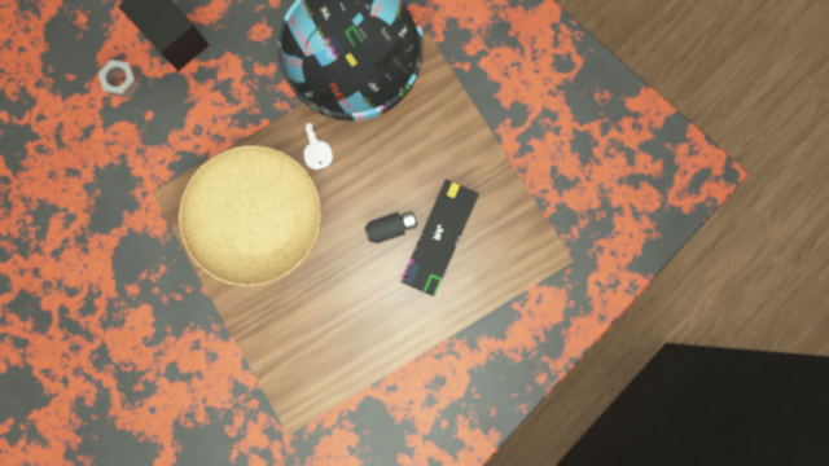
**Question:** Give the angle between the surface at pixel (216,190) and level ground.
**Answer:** about 34°

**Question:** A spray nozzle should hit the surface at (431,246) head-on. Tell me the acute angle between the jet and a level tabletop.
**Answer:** about 90°

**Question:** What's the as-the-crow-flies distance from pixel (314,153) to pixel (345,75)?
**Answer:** about 3.4 in

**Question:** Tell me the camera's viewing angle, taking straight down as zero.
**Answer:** about 7°

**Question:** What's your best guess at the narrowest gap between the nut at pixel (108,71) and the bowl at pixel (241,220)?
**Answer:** about 4.8 in

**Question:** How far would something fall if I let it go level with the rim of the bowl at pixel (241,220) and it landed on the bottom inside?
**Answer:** about 1.4 in

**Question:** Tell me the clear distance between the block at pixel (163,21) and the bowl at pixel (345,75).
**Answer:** about 3.4 in

